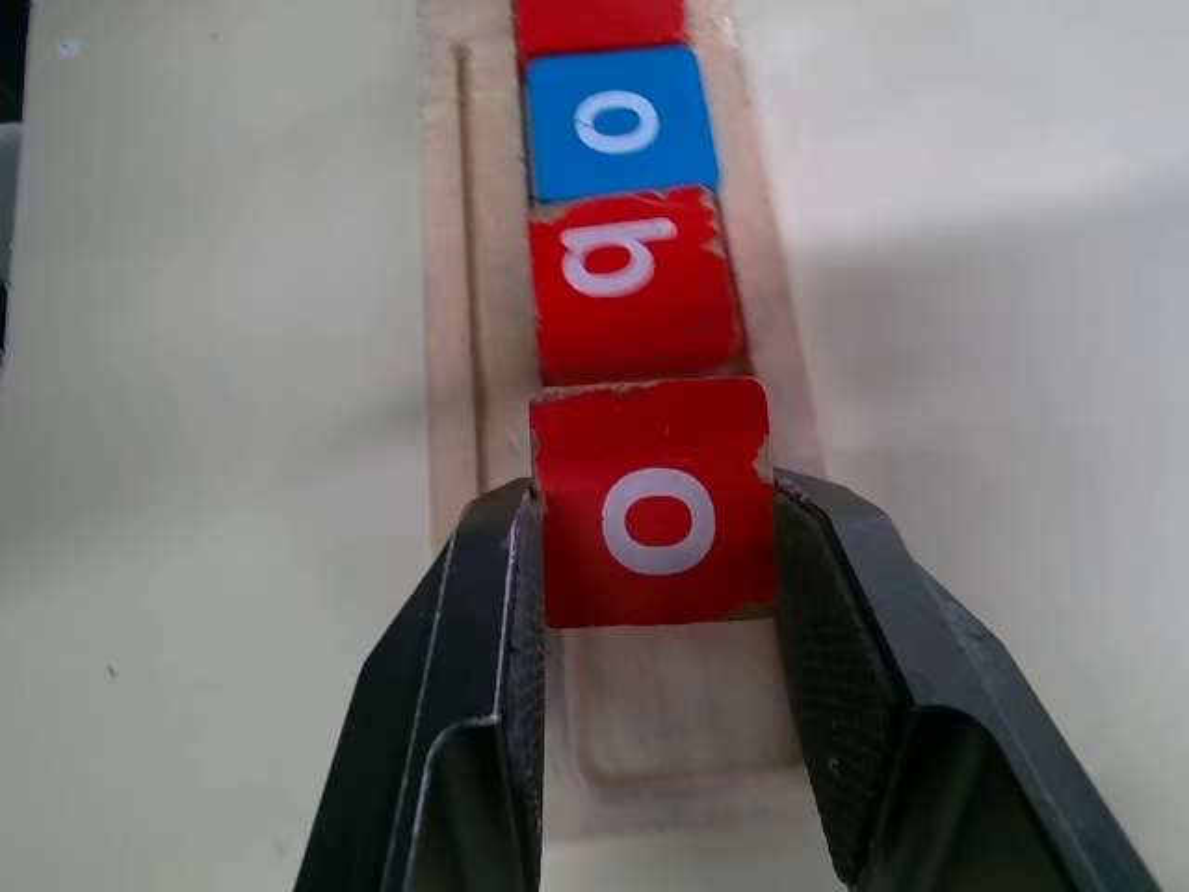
What does the blue block @ [617, 119] measure across? Tell me briefly.
=> Looks like 32 millimeters.
Would you mind estimating how wide the red block @ [654, 472] is? Tell me briefly.
=> About 29 millimeters across.
Hey, which is nearer the camera, the red block @ [654, 472] or the blue block @ [617, 119]? Tell me briefly.
=> The nearer one is the red block.
